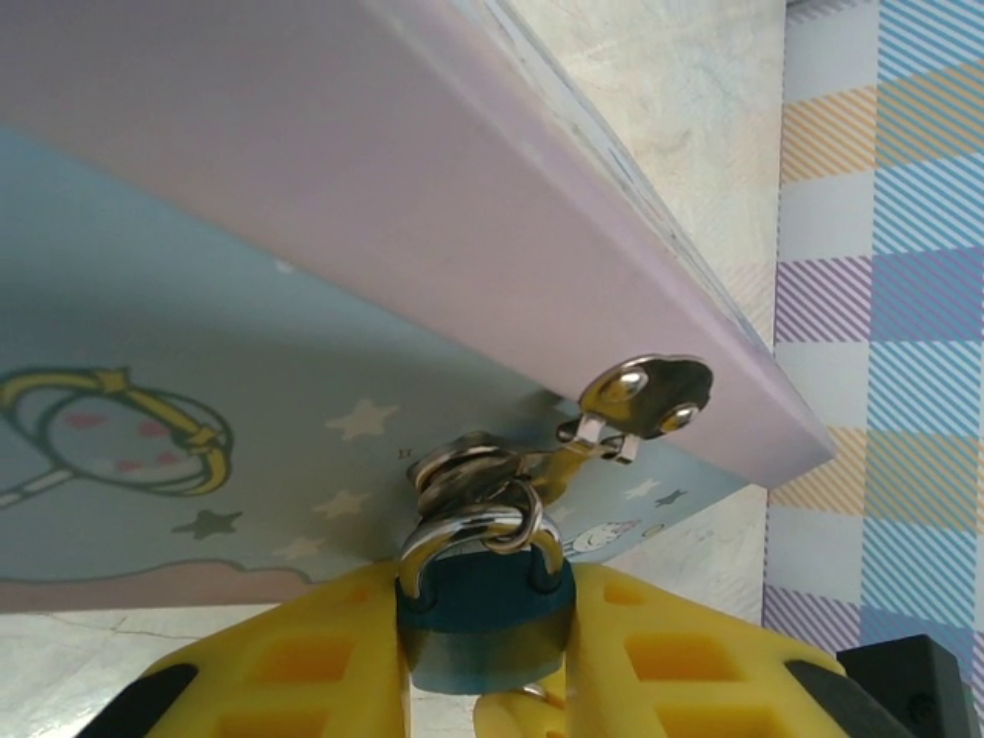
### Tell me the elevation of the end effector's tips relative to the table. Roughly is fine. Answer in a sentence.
I'd estimate 10 centimeters.

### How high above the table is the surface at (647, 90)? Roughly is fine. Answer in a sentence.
Its height is 0 centimeters.

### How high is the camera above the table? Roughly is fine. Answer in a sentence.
It's 15 centimeters up.

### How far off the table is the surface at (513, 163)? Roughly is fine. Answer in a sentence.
Its height is 13 centimeters.

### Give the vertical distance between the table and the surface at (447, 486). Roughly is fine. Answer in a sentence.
Its height is 10 centimeters.

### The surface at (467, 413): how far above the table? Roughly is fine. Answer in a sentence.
It's 11 centimeters up.

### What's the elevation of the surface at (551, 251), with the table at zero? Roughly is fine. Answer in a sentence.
It's 13 centimeters up.

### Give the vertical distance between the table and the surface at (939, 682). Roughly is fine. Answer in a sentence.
It's 15 centimeters up.

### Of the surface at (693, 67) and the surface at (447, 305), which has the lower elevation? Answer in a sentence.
It's the surface at (693, 67).

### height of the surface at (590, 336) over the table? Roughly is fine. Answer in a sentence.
Its height is 12 centimeters.

